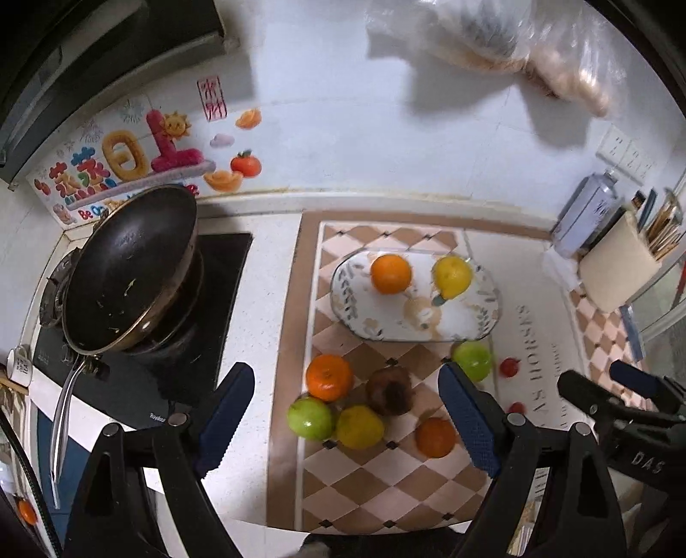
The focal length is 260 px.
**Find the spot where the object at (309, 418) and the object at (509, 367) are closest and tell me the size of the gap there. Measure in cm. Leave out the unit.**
25.9

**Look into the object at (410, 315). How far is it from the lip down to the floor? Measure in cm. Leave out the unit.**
1.9

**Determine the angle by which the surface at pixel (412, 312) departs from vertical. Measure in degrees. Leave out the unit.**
89

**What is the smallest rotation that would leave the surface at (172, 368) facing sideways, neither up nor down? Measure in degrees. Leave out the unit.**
89

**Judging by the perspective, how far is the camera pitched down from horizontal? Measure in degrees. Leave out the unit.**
58

